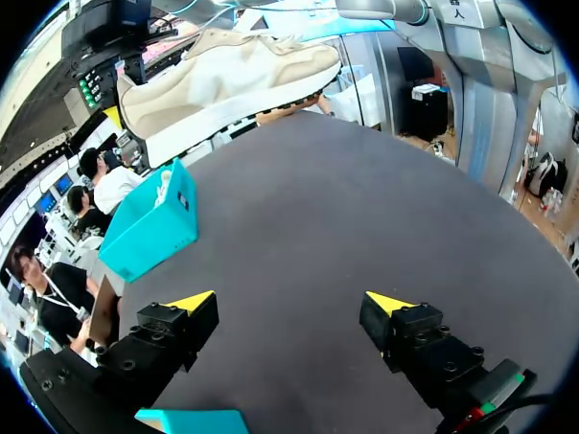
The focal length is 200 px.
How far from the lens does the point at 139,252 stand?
42.6 cm

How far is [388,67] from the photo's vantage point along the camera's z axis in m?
1.285

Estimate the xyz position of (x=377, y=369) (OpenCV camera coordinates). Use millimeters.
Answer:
(112, 195, 187)

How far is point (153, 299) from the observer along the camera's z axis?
38.6 centimetres

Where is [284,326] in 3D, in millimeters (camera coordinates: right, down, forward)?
(-8, 164, 274)

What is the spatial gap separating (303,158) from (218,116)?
1.462ft

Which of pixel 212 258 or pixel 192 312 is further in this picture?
pixel 212 258

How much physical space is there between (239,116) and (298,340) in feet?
0.969

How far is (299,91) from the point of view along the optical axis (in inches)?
7.30

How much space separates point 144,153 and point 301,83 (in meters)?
0.183

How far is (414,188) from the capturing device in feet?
1.234

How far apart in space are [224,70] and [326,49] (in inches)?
5.19

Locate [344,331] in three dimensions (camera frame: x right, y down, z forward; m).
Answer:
(0.076, 0.159, 0.241)

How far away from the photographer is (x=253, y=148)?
2.591 feet

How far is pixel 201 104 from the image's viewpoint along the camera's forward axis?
162 mm

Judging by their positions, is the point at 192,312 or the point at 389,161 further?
the point at 389,161

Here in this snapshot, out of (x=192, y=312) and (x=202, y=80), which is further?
(x=202, y=80)

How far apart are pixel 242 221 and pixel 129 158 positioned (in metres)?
6.538

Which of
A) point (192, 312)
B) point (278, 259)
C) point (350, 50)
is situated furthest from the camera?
point (350, 50)

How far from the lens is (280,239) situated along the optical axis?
40.2cm

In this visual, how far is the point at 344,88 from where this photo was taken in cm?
246.4

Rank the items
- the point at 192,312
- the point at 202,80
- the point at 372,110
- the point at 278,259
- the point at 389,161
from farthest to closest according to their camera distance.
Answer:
the point at 372,110, the point at 389,161, the point at 278,259, the point at 202,80, the point at 192,312

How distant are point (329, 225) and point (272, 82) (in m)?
0.278
